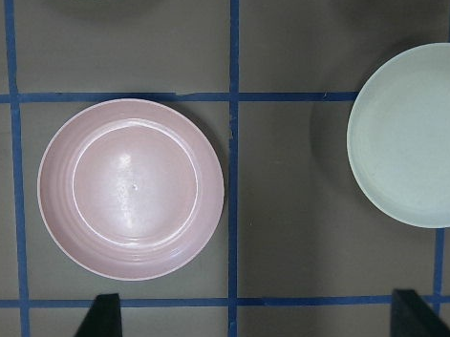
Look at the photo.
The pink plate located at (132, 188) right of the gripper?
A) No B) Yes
A
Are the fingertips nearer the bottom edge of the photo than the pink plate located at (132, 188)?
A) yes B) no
A
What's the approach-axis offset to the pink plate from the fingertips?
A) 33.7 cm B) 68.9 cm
A
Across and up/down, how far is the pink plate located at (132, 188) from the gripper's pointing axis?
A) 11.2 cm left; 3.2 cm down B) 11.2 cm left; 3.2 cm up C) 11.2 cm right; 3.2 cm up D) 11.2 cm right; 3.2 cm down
A
